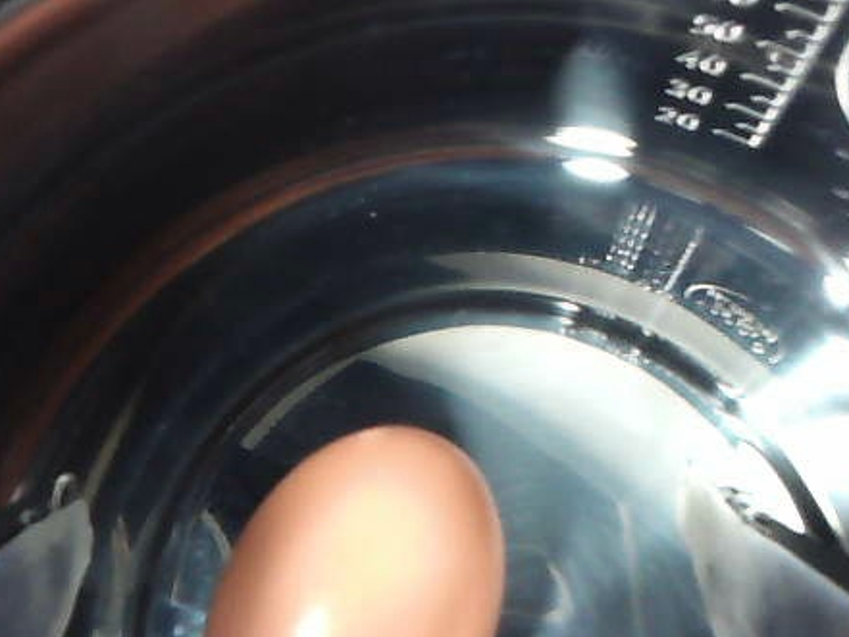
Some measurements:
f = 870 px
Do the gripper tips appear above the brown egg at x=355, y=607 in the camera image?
yes
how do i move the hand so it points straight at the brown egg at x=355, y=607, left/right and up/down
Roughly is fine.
left by 5 mm and down by 4 mm
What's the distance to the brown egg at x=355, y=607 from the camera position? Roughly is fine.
approximately 117 mm
